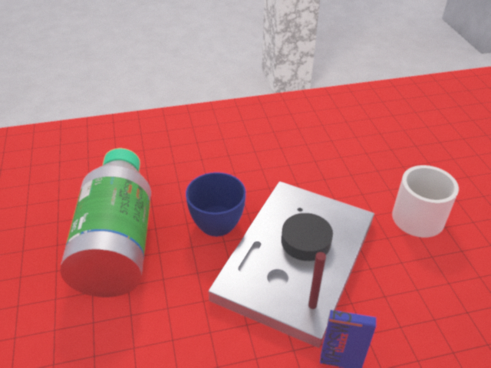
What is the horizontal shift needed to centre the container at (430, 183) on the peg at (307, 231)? 10.5 cm.
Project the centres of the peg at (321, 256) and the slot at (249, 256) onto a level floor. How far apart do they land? 6.0 cm.
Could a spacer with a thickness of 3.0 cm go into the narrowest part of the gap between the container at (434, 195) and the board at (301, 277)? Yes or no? No.
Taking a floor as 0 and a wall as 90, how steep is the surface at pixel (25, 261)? 0 degrees.
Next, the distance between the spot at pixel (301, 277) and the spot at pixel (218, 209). 9.8 cm.
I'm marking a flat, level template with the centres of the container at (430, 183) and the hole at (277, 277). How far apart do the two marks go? 14.0 cm.
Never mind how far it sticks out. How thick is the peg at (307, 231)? 3.9 cm.
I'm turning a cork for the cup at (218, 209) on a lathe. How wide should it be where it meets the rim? 4.3 cm.
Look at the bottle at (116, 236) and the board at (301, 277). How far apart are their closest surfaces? 4.7 cm.
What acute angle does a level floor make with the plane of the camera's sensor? 47 degrees.
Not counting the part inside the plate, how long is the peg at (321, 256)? 5.3 cm.
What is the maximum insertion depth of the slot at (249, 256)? 0.5 cm.
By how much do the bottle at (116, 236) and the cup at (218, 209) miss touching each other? 2.9 cm.
